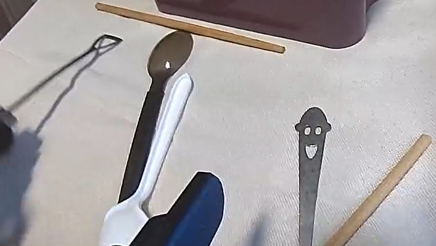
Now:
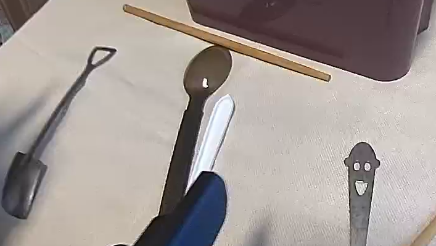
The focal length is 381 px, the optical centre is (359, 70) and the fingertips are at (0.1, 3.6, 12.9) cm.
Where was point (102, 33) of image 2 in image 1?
[76, 32]
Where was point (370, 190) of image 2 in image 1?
[321, 153]
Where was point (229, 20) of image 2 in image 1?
[192, 6]
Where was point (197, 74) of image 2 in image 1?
[160, 58]
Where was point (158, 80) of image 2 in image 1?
[124, 68]
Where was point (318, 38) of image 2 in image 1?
[274, 14]
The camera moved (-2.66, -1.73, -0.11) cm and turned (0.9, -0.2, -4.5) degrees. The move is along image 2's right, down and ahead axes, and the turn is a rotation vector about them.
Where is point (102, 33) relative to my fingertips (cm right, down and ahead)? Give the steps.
Same point in image 1: (76, 32)
Lens distortion: too large to triangulate
Depth ~ 26.6 cm
Right of the camera ~ -21.7 cm
Down from the camera ~ -3.1 cm
From the fingertips = (right, down, depth) - fingertips = (-21.7, -3.1, 26.6) - (0.1, 3.6, 12.9) = (-21.8, -6.7, 13.7) cm
Between the fingers? no
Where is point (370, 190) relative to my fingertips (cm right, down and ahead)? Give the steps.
Same point in image 1: (321, 153)
Lens distortion: small
Without the rotation = (321, 153) rotated by (-0.9, 0.2, 4.5) degrees = (316, 156)
Shift in x = 316 - 370 = -54 px
Pixels from centre = 316 - 359 = -43 px
Depth = (focal length * move right - pixels from centre * move ahead) / shift = (381 * (-2.66) - (-43) * (-0.11)) / (-54) = (-1013.46 - 4.73) / (-54) = -1018.19 / (-54) = 18.9 cm
Right of the camera ~ 0.6 cm
Down from the camera ~ 6.2 cm
From the fingertips = (right, down, depth) - fingertips = (0.6, 6.2, 18.9) - (0.1, 3.6, 12.9) = (0.5, 2.6, 6.0) cm
Between the fingers? no
